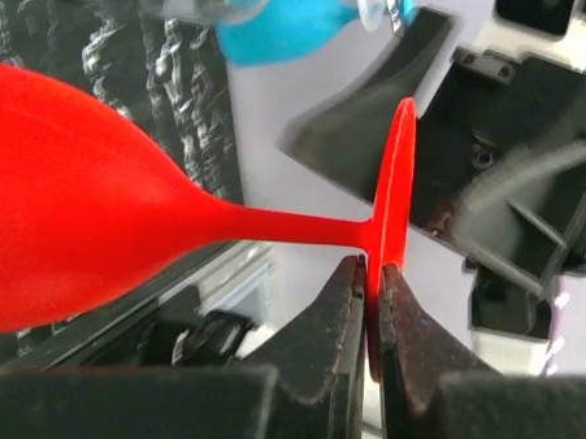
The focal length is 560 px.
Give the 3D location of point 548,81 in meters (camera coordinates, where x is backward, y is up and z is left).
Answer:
(-0.239, 0.063, -0.116)

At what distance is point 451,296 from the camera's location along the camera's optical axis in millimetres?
823

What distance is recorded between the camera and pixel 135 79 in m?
0.675

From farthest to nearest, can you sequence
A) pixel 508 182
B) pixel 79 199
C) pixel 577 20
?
pixel 577 20 → pixel 508 182 → pixel 79 199

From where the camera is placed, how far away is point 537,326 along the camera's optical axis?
14.00 inches

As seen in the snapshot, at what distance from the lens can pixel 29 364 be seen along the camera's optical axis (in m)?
0.595

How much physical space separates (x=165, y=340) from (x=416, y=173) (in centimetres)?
51.0

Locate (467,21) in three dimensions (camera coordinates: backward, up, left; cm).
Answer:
(-68.0, 25.1, -22.1)

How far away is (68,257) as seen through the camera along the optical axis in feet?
0.444

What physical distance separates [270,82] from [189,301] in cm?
33.4

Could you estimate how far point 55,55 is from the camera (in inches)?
22.89

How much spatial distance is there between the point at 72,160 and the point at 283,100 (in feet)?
2.370

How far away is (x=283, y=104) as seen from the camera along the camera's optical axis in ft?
2.752

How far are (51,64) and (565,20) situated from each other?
1.616 feet

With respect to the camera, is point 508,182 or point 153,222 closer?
point 153,222

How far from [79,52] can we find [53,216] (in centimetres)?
52.9

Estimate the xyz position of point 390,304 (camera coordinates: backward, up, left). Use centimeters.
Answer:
(-10.5, -1.6, -1.9)

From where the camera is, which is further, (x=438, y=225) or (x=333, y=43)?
(x=333, y=43)

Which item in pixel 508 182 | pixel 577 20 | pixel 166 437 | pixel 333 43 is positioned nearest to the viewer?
pixel 166 437

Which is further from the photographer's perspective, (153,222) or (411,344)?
(153,222)

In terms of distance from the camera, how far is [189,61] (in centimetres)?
75.5

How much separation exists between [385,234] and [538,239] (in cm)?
9.9

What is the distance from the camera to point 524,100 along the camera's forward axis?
0.808ft
